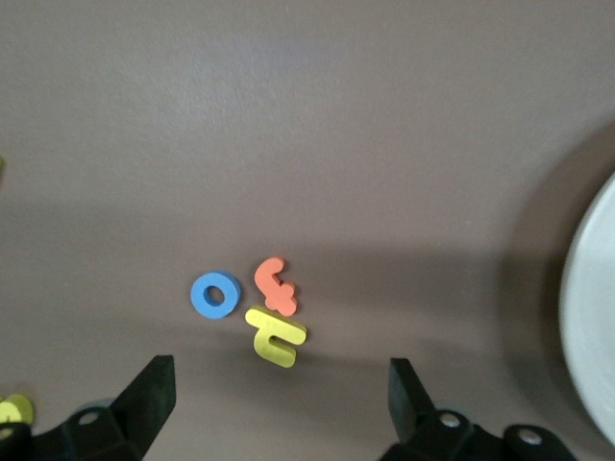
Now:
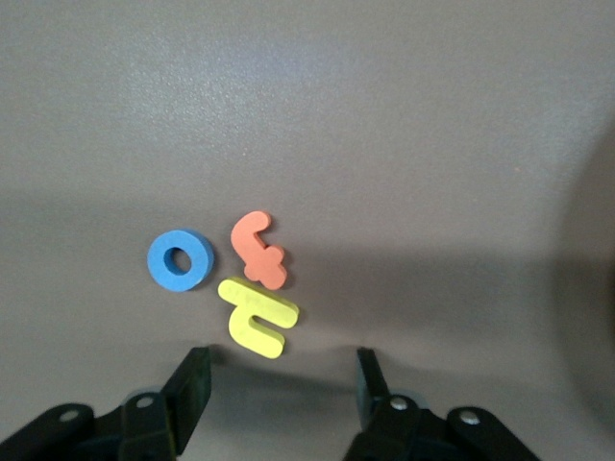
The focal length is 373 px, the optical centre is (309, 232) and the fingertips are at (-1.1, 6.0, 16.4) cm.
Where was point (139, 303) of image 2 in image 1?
[183, 328]
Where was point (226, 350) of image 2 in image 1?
[251, 361]
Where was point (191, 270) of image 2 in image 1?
[224, 302]
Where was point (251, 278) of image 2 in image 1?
[270, 307]
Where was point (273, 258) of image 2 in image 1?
[286, 293]
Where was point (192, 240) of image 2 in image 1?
[225, 280]
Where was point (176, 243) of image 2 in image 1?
[212, 282]
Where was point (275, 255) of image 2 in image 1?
[288, 291]
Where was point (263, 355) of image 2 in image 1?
[280, 365]
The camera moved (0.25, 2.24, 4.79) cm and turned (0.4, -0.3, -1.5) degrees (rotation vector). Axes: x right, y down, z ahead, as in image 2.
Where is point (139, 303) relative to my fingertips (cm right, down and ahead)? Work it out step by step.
Match in image 1: (183, 328)
Lens distortion: small
Corrected for the turn = (183, 328) rotated by (-0.4, 0.3, 1.5) degrees = (182, 327)
Parallax in x = 182 - 139 = 43 px
Pixels from centre = 182 - 309 = -127 px
Depth = (focal length * move right - pixels from centre * move ahead) / parallax = (373 * 0.25 - (-127) * 4.79) / 43 = (93.25 - (-608.33)) / 43 = 701.58 / 43 = 16.3 cm
Right of the camera = (x - centre x) * depth / focal length = (139 - 309) * 16.3 / 373 = -7.4 cm
Down from the camera = (y - centre y) * depth / focal length = (303 - 232) * 16.3 / 373 = 3.1 cm
From the fingertips = (right, down, depth) - fingertips = (-7.4, 3.1, 16.3) - (-1.1, 6.0, 16.4) = (-6.3, -2.9, -0.1) cm
If I closed now, would that point be between the fingertips? no
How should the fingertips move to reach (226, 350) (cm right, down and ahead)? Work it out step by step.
Match in image 1: (251, 361)
Lens distortion: small
Corrected for the turn = (251, 361) rotated by (-0.4, 0.3, 1.5) degrees = (249, 362)
Parallax in x = 249 - 226 = 23 px
Pixels from centre = 249 - 309 = -60 px
Depth = (focal length * move right - pixels from centre * move ahead) / parallax = (373 * 0.25 - (-60) * 4.79) / 23 = (93.25 - (-287.4)) / 23 = 380.65 / 23 = 16.6 cm
Right of the camera = (x - centre x) * depth / focal length = (226 - 309) * 16.6 / 373 = -3.7 cm
Down from the camera = (y - centre y) * depth / focal length = (350 - 232) * 16.6 / 373 = 5.3 cm
From the fingertips = (right, down, depth) - fingertips = (-3.7, 5.3, 16.6) - (-1.1, 6.0, 16.4) = (-2.6, -0.7, 0.2) cm
If I closed now, would that point be between the fingertips? maybe
